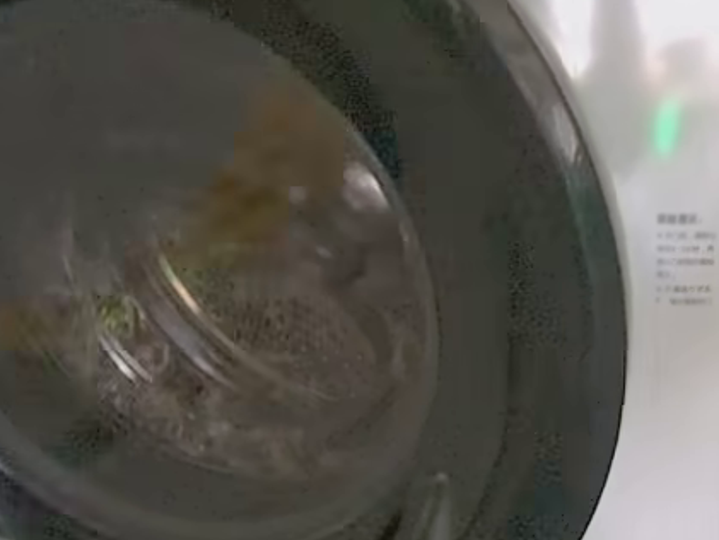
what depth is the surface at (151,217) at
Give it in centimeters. ~48.6 centimeters
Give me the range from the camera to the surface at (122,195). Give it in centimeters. ~48.6 centimeters
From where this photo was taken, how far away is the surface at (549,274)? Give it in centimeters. ~38.7 centimeters
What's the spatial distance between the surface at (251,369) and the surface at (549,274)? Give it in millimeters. ~190 millimeters
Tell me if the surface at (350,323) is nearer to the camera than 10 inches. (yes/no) no
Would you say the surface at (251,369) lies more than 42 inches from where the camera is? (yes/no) no
